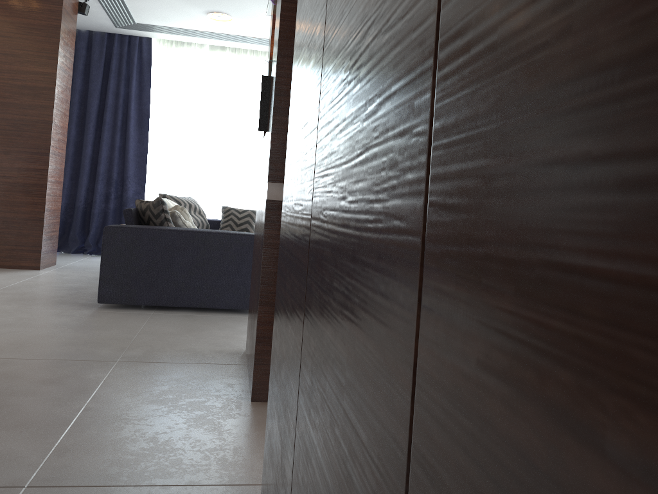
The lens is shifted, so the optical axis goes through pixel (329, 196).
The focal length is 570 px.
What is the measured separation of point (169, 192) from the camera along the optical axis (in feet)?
22.0

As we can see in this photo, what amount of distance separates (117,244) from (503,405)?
3456 millimetres

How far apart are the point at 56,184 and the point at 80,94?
1.74 m

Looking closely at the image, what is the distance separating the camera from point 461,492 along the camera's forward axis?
27 cm

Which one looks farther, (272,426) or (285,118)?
(285,118)

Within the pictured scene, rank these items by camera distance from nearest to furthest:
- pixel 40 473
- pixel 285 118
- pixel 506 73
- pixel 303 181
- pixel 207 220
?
pixel 506 73
pixel 303 181
pixel 40 473
pixel 285 118
pixel 207 220

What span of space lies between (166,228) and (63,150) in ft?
7.88

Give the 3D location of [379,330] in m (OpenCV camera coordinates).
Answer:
(0.04, 0.10, 0.43)

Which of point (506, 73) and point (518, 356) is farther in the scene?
point (506, 73)

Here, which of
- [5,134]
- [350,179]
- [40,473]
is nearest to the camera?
[350,179]

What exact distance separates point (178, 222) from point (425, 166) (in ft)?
11.9

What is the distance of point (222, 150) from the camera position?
6.85 metres

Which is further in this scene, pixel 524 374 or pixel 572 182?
pixel 524 374

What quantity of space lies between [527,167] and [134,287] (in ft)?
11.4

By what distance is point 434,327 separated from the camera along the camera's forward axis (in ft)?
1.05

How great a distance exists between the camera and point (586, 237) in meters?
0.19

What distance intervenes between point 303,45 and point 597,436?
104 centimetres

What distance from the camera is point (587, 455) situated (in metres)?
0.18

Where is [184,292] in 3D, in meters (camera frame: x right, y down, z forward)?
(-0.88, 0.59, 3.47)

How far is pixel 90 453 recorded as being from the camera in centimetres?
148

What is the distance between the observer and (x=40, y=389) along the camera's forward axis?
1.93 m

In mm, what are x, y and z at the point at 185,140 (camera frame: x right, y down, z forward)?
(-1704, -661, 6733)

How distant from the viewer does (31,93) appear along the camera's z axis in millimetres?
4883
